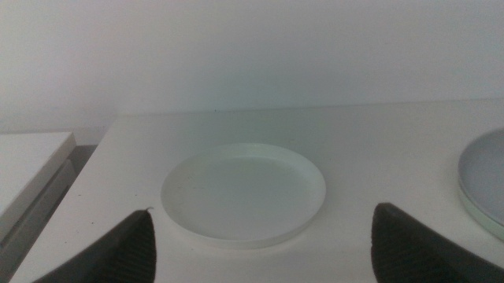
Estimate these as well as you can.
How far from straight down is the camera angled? Approx. 62 degrees.
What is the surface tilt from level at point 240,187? Approx. 0 degrees.
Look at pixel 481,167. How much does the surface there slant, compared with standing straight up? Approx. 88 degrees.
